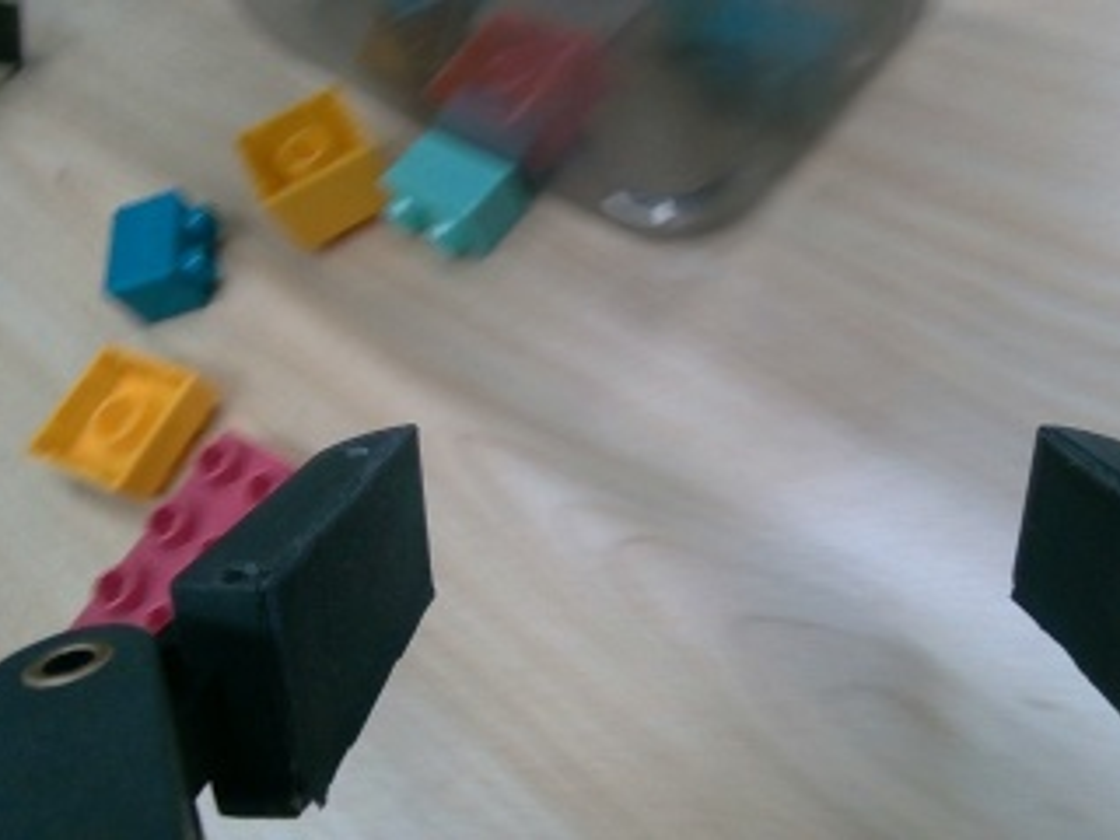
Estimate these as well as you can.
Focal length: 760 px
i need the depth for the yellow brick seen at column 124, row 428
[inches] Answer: 7.3 in
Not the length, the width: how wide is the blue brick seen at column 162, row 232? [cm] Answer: 2.7 cm
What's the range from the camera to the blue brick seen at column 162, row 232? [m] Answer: 0.203 m
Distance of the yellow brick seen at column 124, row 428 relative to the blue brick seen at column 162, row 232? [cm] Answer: 5.5 cm
